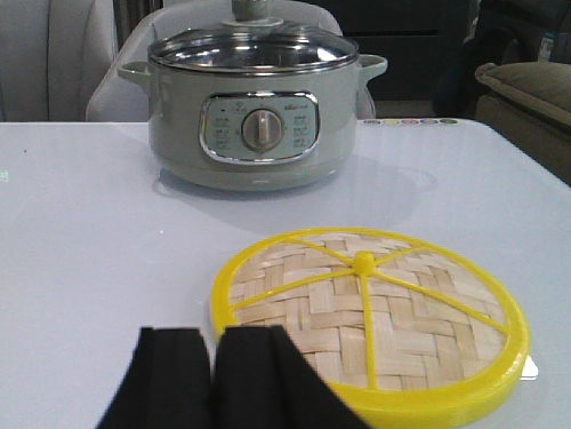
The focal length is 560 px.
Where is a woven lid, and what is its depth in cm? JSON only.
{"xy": [409, 330], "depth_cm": 35.7}
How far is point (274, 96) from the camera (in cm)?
54.7
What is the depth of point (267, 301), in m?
0.39
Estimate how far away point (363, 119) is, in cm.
92.5
